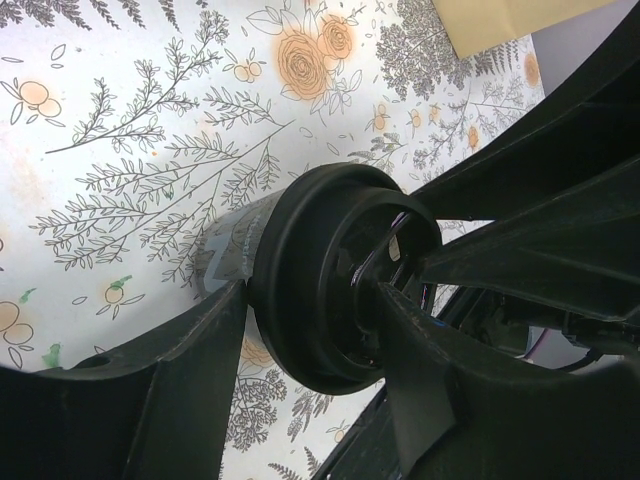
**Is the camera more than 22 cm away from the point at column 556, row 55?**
Yes.

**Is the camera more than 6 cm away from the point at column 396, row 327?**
Yes.

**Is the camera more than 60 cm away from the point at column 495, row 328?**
No.

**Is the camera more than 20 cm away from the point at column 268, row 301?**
No.

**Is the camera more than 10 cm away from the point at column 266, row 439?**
Yes.

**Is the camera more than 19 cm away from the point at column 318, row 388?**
No.

